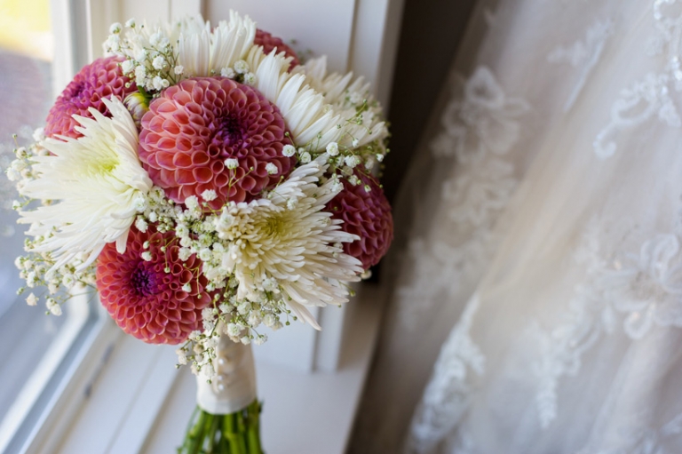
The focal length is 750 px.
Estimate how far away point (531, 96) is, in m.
0.72
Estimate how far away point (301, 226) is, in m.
0.50
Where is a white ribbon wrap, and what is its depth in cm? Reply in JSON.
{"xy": [228, 379], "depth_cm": 61.0}
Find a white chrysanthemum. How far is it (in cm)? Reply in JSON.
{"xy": [88, 187], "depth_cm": 49.3}
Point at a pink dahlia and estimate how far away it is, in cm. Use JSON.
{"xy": [213, 139], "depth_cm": 48.9}
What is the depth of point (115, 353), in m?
0.77
